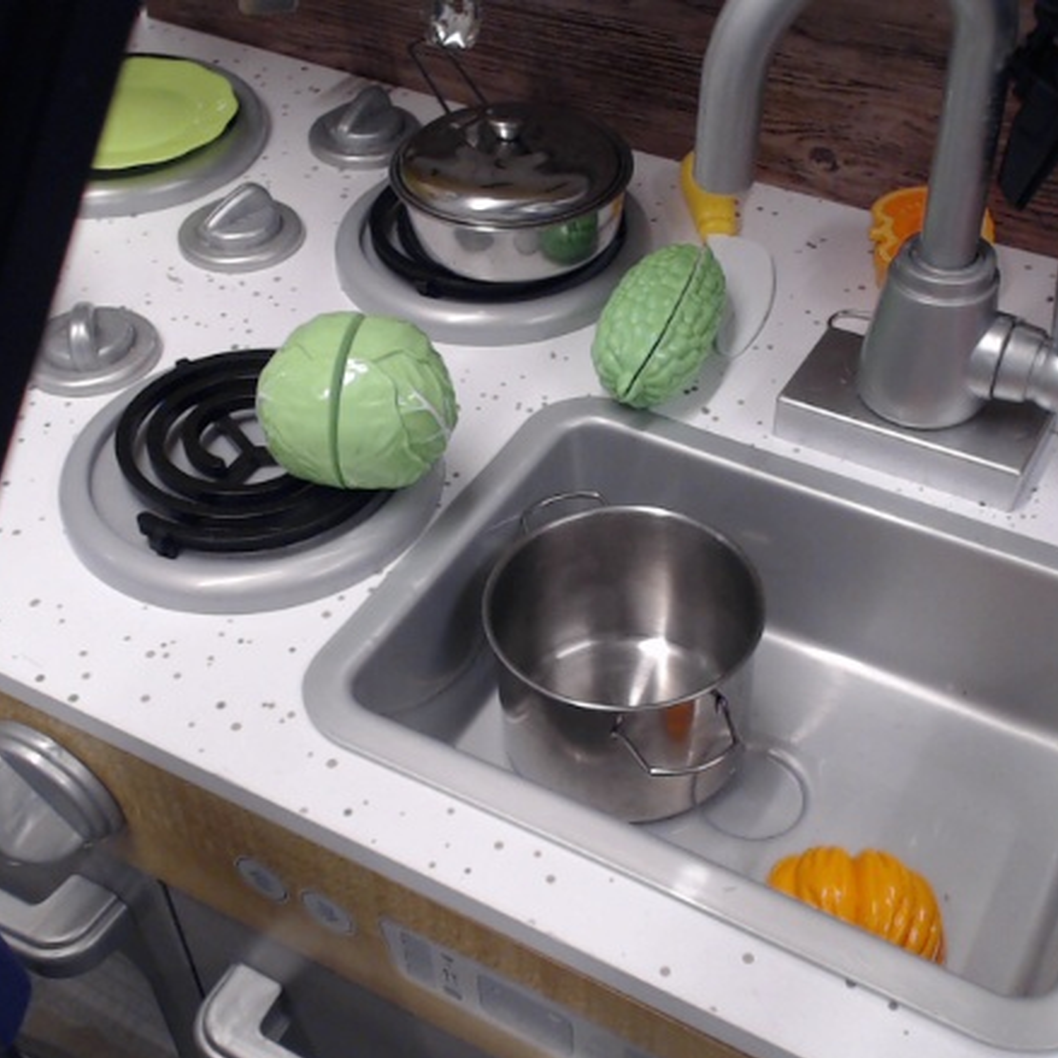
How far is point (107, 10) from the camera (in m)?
0.143
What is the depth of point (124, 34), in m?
0.146
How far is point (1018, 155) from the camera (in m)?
0.461
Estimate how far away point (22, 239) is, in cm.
15.1
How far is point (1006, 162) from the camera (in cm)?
46.9
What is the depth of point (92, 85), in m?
0.146
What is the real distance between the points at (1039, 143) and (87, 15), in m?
0.368
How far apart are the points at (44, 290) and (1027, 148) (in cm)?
37.1
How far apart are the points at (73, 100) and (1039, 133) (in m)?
0.365
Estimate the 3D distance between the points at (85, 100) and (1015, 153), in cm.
37.4
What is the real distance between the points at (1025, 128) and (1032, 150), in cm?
0.9
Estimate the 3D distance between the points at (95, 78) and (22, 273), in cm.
2.2
